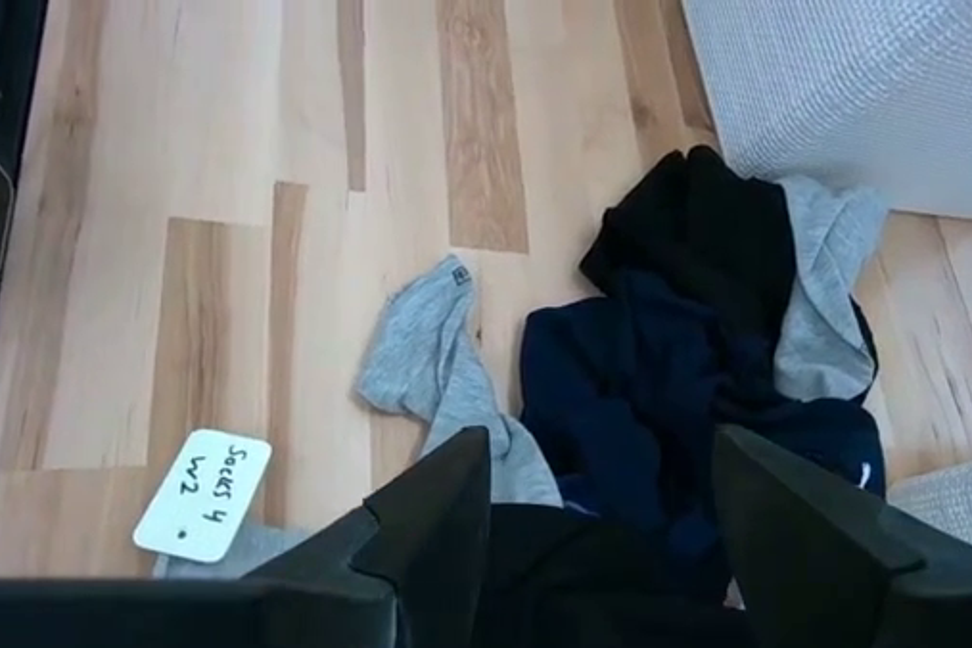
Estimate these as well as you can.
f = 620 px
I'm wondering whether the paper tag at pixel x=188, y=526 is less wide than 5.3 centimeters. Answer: Yes
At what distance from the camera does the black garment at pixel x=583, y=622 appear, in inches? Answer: Approximately 9.2 inches.
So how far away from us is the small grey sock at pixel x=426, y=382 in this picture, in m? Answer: The depth is 0.290 meters.
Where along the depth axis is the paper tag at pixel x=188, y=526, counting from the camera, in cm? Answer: That's 23.1 centimeters.
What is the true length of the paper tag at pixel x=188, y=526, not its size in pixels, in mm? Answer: Roughly 49 millimeters.
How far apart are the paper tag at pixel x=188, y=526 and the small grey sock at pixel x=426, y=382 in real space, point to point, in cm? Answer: They're about 11.1 centimeters apart.
